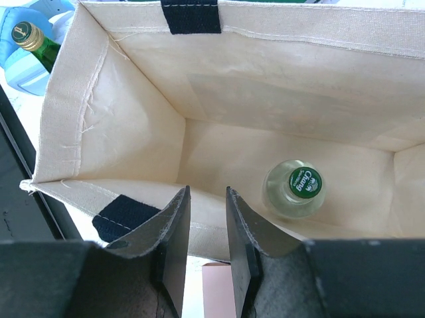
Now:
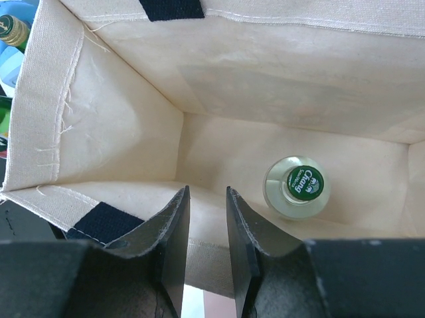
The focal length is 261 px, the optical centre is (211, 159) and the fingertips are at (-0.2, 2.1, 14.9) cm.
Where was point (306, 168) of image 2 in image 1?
[306, 169]
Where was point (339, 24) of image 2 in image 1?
[338, 43]
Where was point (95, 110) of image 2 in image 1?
[112, 113]
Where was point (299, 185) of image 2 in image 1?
[300, 184]
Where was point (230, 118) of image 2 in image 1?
[229, 124]
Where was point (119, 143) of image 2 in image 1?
[130, 144]
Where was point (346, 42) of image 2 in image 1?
[343, 59]
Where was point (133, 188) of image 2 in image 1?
[143, 186]
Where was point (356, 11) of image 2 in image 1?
[353, 33]
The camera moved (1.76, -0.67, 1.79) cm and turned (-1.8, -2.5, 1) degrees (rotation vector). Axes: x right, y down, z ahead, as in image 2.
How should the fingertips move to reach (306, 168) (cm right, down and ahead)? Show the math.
In image 1: (306, 169)
Lens distortion: small
Without the rotation = (306, 169) rotated by (1.8, 2.5, -1) degrees = (319, 159)
Disparity in x = 319 - 306 = 13 px
Pixels from centre = 319 - 211 = 108 px
Depth = (focal length * move right - pixels from centre * move ahead) / disparity = (261 * 1.76 - 108 * 1.79) / 13 = (459.36 - 193.32) / 13 = 266.04 / 13 = 20.5 cm
Right of the camera = (x - centre x) * depth / focal length = (306 - 211) * 20.5 / 261 = 7.5 cm
Down from the camera = (y - centre y) * depth / focal length = (168 - 159) * 20.5 / 261 = 0.7 cm
Offset = (right, down, depth) - fingertips = (7.5, 0.7, 20.5) - (-0.2, 2.1, 14.9) = (7.7, -1.4, 5.6) cm
Between the fingers? no
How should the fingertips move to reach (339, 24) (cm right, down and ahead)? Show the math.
In image 1: (338, 43)
Lens distortion: small
Without the rotation = (338, 43) rotated by (1.8, 2.5, -1) degrees = (352, 28)
Disparity in x = 352 - 339 = 13 px
Pixels from centre = 352 - 211 = 141 px
Depth = (focal length * move right - pixels from centre * move ahead) / disparity = (261 * 1.76 - 141 * 1.79) / 13 = (459.36 - 252.39) / 13 = 206.97 / 13 = 15.9 cm
Right of the camera ~ 7.9 cm
Down from the camera ~ -8.4 cm
Offset = (right, down, depth) - fingertips = (7.9, -8.4, 15.9) - (-0.2, 2.1, 14.9) = (8.1, -10.5, 1.0) cm
Between the fingers? no
